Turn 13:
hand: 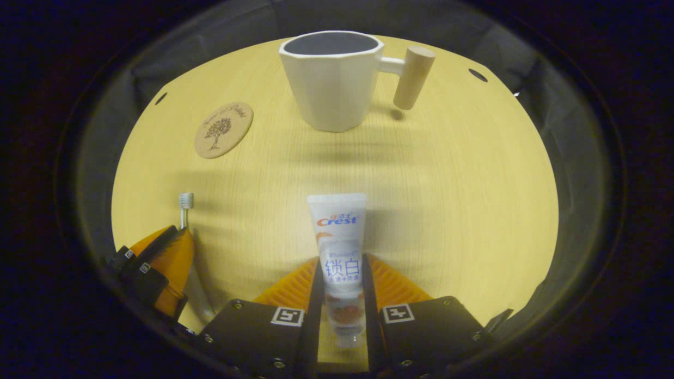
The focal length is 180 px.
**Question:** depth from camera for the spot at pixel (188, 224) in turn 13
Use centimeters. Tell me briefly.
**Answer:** Maybe 15.1 cm.

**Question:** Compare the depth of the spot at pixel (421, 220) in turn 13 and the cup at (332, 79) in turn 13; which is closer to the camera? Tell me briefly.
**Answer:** The cup at (332, 79) in turn 13, it seems.

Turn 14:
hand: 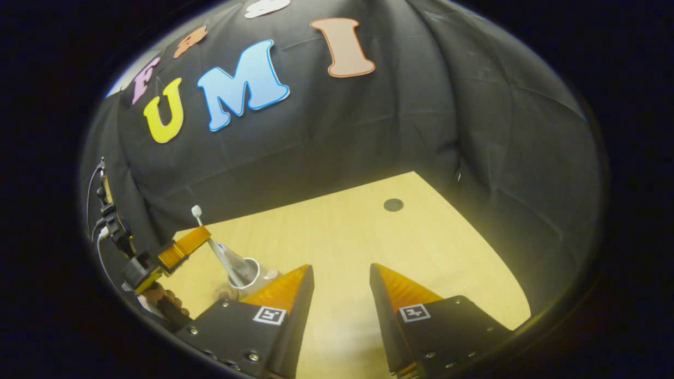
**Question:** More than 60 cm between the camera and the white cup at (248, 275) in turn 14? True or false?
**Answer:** False.

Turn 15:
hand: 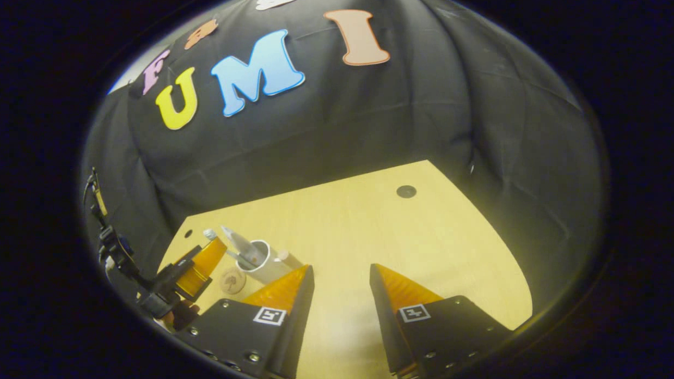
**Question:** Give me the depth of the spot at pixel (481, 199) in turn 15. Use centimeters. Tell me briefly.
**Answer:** It's 56.2 cm away.

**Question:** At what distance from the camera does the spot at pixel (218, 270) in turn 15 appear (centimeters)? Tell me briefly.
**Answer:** About 34.2 cm.

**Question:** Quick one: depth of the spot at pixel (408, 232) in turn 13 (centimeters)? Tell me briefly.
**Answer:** 15.2 cm or so.

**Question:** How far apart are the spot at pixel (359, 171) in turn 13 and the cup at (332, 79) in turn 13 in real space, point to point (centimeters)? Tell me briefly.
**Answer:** About 9.6 cm apart.

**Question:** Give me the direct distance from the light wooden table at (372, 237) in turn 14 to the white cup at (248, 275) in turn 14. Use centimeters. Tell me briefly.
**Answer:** 28.0 cm

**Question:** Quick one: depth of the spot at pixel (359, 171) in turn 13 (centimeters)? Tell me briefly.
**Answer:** About 16.8 cm from the camera.

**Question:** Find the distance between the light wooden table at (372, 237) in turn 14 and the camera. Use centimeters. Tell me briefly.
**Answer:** About 39.2 cm.

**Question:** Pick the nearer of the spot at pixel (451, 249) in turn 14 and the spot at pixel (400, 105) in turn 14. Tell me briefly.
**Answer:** That's the spot at pixel (451, 249) in turn 14.

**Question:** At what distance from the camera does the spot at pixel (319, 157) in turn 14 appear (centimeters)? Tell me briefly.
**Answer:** 59.3 cm from the camera.

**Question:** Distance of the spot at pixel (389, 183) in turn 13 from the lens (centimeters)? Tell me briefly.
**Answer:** Somewhere near 16.4 cm.

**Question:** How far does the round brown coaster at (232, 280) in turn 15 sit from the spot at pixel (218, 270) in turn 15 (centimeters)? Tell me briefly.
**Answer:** The distance is about 6.9 cm.

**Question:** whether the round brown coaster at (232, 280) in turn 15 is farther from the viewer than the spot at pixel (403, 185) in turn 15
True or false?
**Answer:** False.

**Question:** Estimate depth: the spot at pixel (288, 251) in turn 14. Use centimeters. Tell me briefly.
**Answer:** I'd say 39.9 cm.

